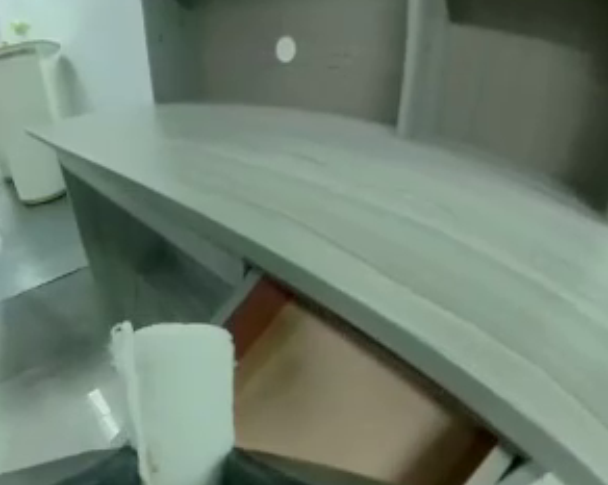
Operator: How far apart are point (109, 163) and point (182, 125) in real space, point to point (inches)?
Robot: 7.7 inches
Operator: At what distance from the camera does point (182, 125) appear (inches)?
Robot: 16.4 inches
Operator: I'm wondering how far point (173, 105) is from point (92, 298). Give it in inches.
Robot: 25.1 inches
